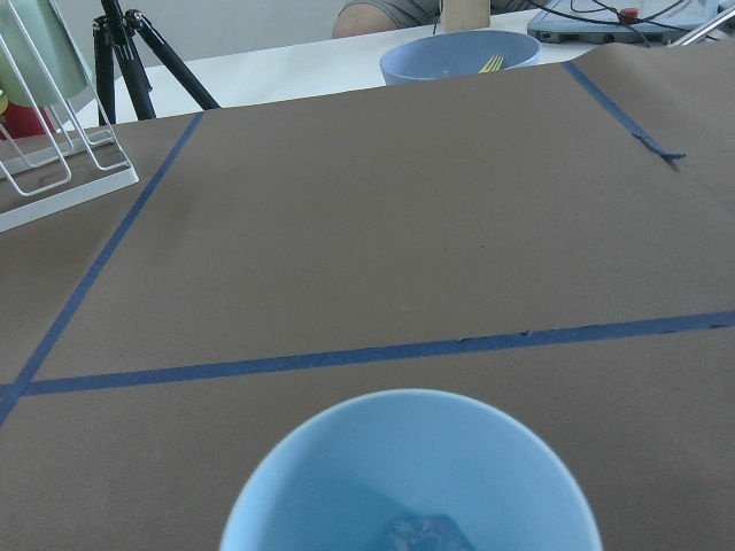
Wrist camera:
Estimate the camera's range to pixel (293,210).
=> 396mm
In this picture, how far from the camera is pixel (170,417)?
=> 256mm
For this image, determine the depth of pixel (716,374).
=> 231mm
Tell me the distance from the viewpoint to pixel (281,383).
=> 262mm
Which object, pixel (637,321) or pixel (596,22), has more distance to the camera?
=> Pixel (596,22)
